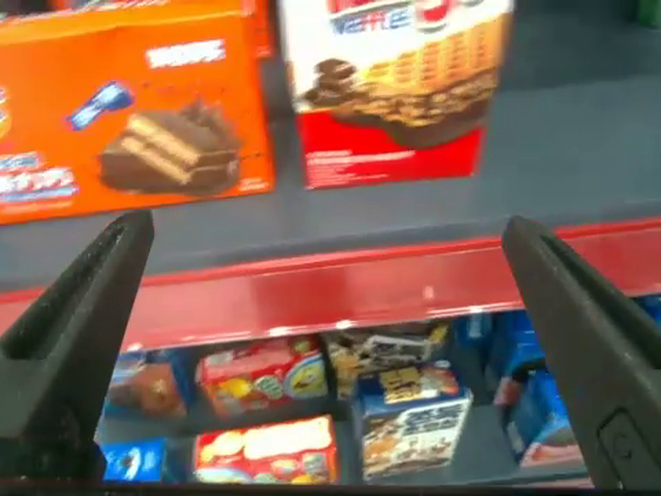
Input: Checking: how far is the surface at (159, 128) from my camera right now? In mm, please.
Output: 229 mm.
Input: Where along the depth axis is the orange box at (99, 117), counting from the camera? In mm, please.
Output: 222 mm.
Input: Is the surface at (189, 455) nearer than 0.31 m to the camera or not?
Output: No.
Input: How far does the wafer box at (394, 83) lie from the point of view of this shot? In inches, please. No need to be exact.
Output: 9 in.
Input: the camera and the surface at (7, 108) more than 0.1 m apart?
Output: Yes.
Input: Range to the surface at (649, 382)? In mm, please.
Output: 78 mm.
